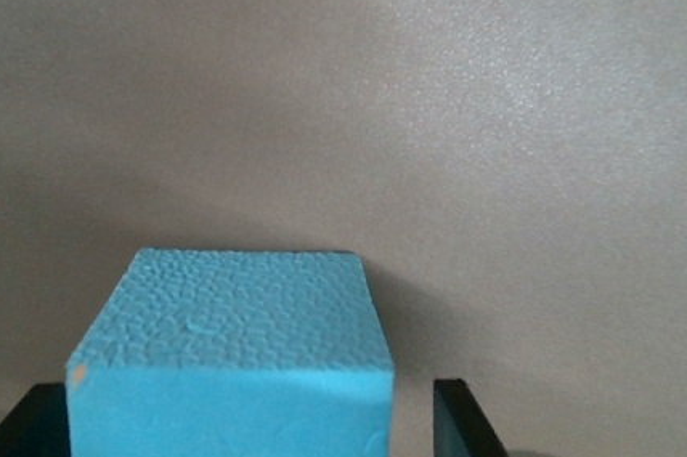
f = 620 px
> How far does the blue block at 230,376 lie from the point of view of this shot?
10.8 cm
